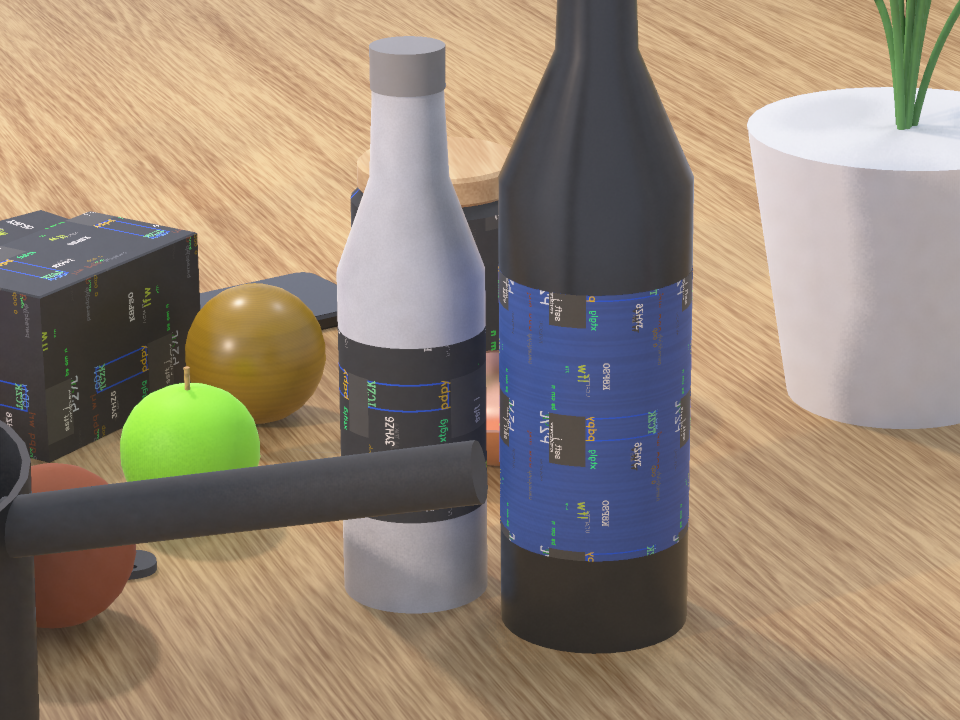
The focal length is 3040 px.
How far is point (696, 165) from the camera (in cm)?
185.6
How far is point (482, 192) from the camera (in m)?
1.49
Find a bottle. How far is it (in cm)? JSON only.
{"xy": [412, 337], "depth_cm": 120.3}
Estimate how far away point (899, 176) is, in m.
1.37
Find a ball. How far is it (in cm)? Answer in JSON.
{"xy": [258, 349], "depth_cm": 140.9}
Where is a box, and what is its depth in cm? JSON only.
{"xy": [91, 326], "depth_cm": 141.0}
